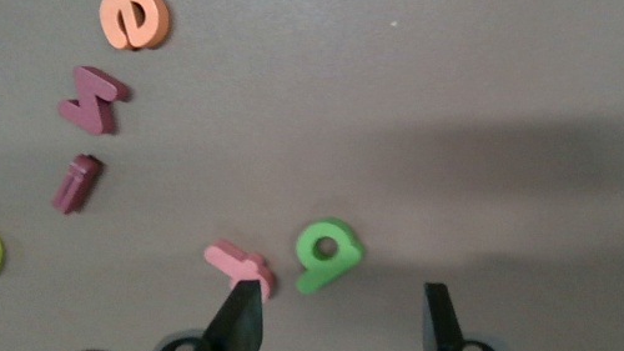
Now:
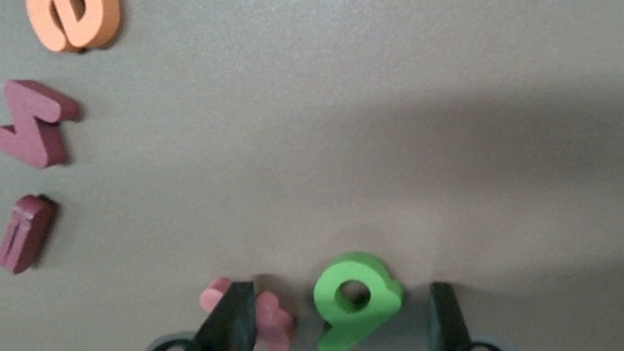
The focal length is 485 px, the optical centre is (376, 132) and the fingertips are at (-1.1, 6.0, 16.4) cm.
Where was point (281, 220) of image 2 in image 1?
[276, 189]
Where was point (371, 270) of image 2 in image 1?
[340, 231]
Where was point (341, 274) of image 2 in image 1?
[318, 232]
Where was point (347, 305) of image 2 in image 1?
[320, 255]
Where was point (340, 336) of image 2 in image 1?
[313, 277]
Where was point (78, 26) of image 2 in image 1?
[137, 32]
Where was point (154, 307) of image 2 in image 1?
[171, 251]
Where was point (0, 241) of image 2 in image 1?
[57, 188]
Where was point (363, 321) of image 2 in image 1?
[331, 268]
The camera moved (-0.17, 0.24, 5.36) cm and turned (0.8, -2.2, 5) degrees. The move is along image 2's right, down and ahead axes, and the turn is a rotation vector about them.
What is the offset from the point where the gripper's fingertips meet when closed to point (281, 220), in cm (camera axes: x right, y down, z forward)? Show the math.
In image 1: (276, 189)
Lens distortion: small
Without the rotation = (276, 189) rotated by (-0.8, 2.2, -5) degrees = (301, 203)
Disparity in x = 301 - 281 = 20 px
Pixels from centre = 301 - 376 = -75 px
Depth = (focal length * move right - pixels from centre * move ahead) / disparity = (485 * (-0.17) - (-75) * 5.36) / 20 = (-82.45 - (-402)) / 20 = 319.55 / 20 = 16.0 cm
Right of the camera = (x - centre x) * depth / focal length = (281 - 376) * 16.0 / 485 = -3.1 cm
Down from the camera = (y - centre y) * depth / focal length = (220 - 132) * 16.0 / 485 = 2.9 cm
From the fingertips = (right, down, depth) - fingertips = (-3.1, 2.9, 16.0) - (-1.1, 6.0, 16.4) = (-2.0, -3.1, -0.4) cm
Between the fingers? no
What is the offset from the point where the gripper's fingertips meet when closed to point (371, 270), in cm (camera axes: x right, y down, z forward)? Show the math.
In image 1: (340, 231)
Lens distortion: small
Without the rotation = (340, 231) rotated by (-0.8, 2.2, -5) degrees = (368, 240)
Disparity in y = 240 - 270 = -30 px
Pixels from centre = 240 - 132 = 108 px
Depth = (focal length * move down - pixels from centre * move ahead) / disparity = (485 * 0.24 - 108 * 5.36) / (-30) = (116.4 - 578.88) / (-30) = -462.48 / (-30) = 15.4 cm
Right of the camera = (x - centre x) * depth / focal length = (371 - 376) * 15.4 / 485 = -0.2 cm
Down from the camera = (y - centre y) * depth / focal length = (270 - 132) * 15.4 / 485 = 4.4 cm
From the fingertips = (right, down, depth) - fingertips = (-0.2, 4.4, 15.4) - (-1.1, 6.0, 16.4) = (0.9, -1.6, -1.0) cm
Between the fingers? maybe
